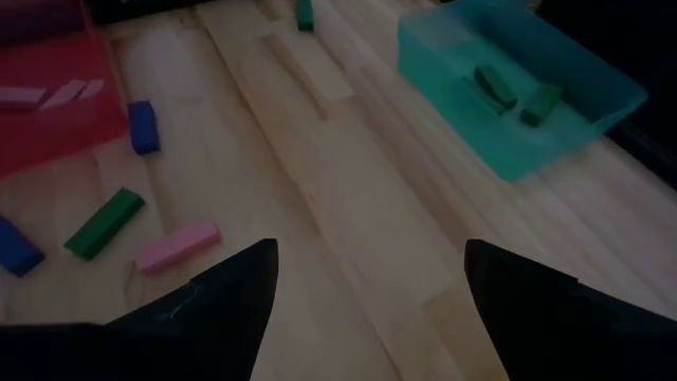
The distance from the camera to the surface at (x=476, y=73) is 0.479 m.
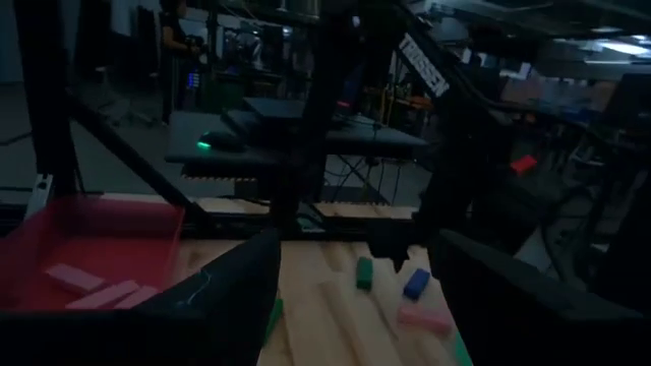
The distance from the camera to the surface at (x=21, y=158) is 2.692 m.
